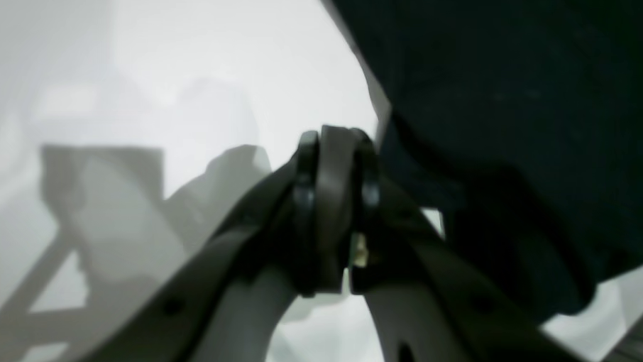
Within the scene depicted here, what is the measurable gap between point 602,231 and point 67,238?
32.8 cm

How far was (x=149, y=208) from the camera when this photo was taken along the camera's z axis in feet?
0.587

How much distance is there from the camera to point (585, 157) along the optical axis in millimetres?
257

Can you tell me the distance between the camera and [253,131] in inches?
7.41

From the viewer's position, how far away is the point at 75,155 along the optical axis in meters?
0.168

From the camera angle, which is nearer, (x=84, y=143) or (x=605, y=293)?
(x=84, y=143)

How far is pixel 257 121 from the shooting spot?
0.188 meters

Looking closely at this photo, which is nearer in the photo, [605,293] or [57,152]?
[57,152]

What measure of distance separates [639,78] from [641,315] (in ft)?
0.619

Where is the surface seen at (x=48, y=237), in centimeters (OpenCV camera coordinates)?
(-11.9, 2.5, 16.9)

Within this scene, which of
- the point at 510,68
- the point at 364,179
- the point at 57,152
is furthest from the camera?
the point at 510,68

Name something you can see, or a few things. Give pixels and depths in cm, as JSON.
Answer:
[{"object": "t-shirt", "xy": [525, 70], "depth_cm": 23.2}]

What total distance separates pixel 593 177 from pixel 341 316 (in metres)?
0.199

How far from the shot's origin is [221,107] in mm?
183

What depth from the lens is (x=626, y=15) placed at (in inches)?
10.09

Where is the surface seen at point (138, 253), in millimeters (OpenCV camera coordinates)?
(-85, 34, 180)

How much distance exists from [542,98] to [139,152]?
23.2 centimetres

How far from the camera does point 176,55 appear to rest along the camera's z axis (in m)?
0.175
